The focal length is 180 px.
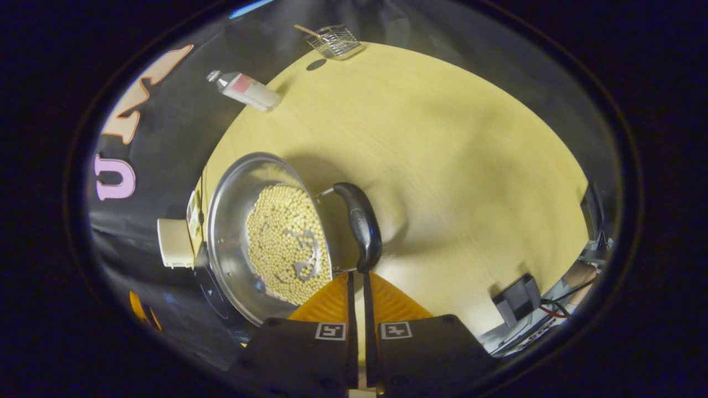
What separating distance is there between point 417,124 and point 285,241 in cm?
24.8

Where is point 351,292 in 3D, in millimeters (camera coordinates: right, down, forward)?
(-2, 69, 107)

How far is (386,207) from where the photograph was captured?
0.186m

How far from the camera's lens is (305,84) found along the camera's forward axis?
28.2cm

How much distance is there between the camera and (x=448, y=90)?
0.165 metres

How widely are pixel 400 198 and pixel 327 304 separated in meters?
0.135

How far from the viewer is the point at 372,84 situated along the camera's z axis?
0.214 m

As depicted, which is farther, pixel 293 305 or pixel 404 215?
pixel 293 305

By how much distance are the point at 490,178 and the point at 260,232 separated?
1.079 ft

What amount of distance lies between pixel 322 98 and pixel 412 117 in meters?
0.168

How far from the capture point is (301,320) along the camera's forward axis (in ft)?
0.240

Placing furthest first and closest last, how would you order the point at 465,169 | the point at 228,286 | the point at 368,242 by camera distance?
the point at 228,286 → the point at 465,169 → the point at 368,242

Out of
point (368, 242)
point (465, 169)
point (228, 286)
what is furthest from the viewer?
point (228, 286)

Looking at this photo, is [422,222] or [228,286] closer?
[422,222]

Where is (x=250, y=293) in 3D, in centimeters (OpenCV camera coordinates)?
(-17.8, 17.5, 22.6)

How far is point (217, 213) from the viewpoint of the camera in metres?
0.234

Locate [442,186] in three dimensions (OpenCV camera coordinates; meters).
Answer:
(0.090, -0.020, 0.164)

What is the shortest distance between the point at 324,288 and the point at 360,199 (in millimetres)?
80

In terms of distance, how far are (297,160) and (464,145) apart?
22.4cm

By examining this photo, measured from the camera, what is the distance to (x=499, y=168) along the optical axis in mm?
137

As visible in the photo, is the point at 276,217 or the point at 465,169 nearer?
the point at 465,169

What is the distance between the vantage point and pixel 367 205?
0.133 metres

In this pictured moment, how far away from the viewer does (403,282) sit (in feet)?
0.551
